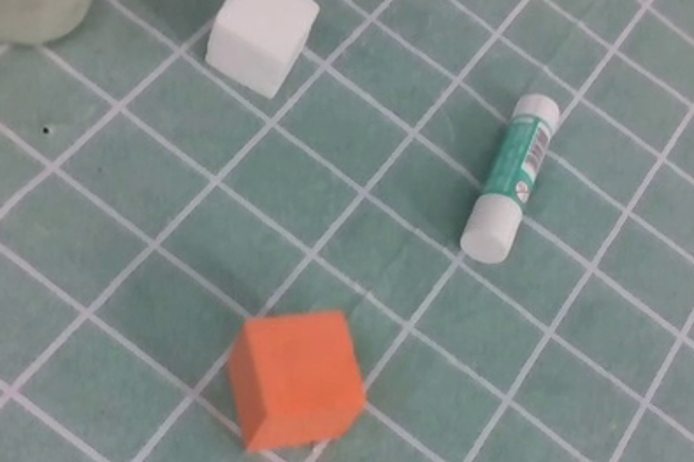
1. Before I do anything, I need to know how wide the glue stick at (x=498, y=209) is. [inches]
0.8 inches
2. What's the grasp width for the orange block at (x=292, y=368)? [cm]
4.7 centimeters
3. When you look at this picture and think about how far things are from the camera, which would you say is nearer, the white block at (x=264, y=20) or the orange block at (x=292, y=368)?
the orange block
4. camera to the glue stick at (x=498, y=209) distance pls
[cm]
44.3 centimeters
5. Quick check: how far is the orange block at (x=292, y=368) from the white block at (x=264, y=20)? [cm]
15.9 centimeters
